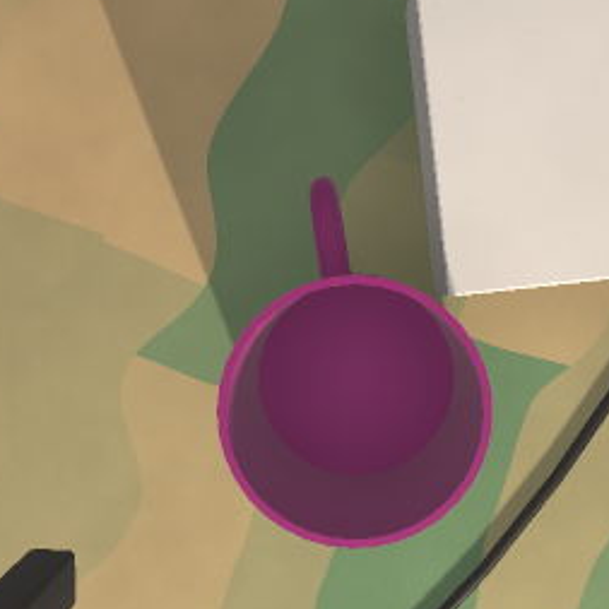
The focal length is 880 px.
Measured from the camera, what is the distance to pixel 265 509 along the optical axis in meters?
0.289

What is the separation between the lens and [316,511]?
0.313 meters

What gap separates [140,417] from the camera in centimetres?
38.7

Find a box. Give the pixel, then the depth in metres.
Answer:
(542, 119), 0.313 metres

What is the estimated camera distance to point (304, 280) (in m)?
0.380

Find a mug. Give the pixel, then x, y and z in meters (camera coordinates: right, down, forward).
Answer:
(352, 403), at (0.021, 0.043, 0.377)

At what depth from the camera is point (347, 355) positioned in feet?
1.234

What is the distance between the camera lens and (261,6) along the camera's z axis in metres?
0.377

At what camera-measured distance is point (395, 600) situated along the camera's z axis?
0.383m

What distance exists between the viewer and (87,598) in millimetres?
392
